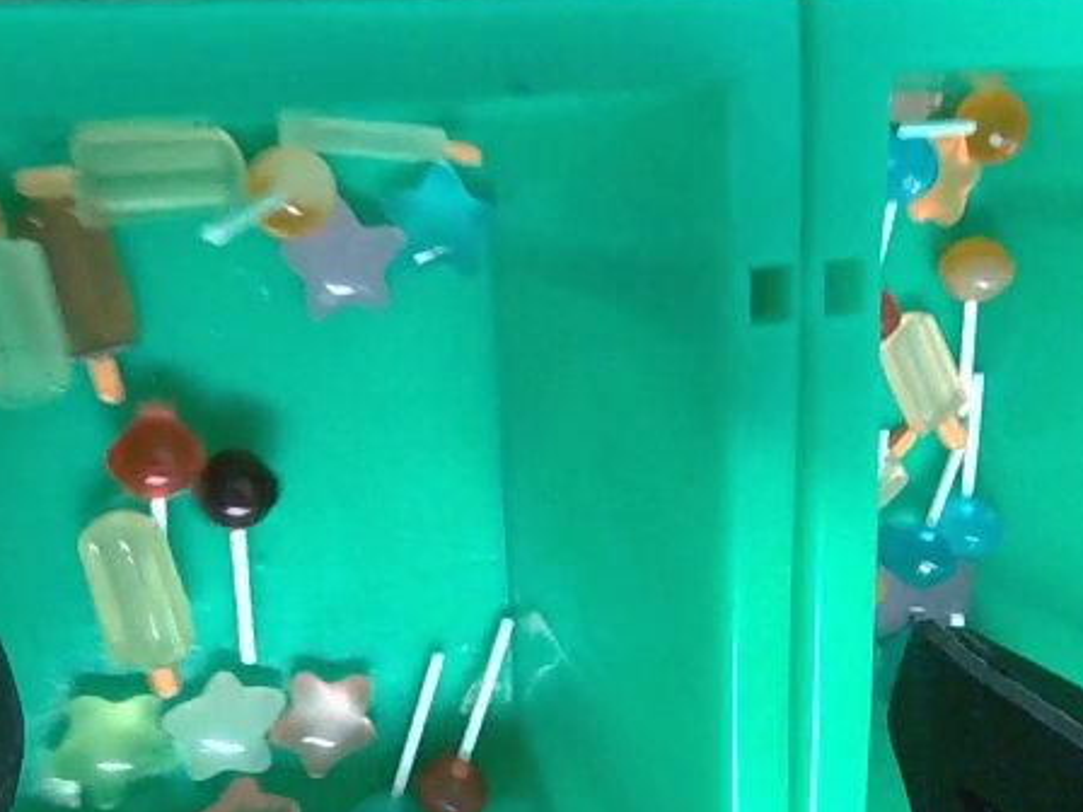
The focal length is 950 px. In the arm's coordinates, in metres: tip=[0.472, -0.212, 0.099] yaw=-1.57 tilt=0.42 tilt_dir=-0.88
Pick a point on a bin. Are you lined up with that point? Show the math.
Bin: pixel (557, 436)
Where the gripper would land: (310, 461)
Offset right in the image ≈ 0.037 m
Offset up in the image ≈ 0.007 m
Image right, in the arm's axes = (cos(yaw), sin(yaw)) = (cos(-1.57), sin(-1.57)) = (0.001, -1.000)
Image up, in the arm's axes = (-sin(yaw), cos(yaw)) = (1.000, 0.001)
Move = offset right × image right + offset up × image up = 0.037 × (0.001, -1.000) + 0.007 × (1.000, 0.001) = (0.007, -0.037) m
Target = tip + move = (0.472, -0.212) + (0.007, -0.037) = (0.479, -0.249) m
Length of the move = √(0.007² + (-0.037)²) = 0.038 m
Lined up (within 0.02 m)? 0.038 ≥ 0.02, so no
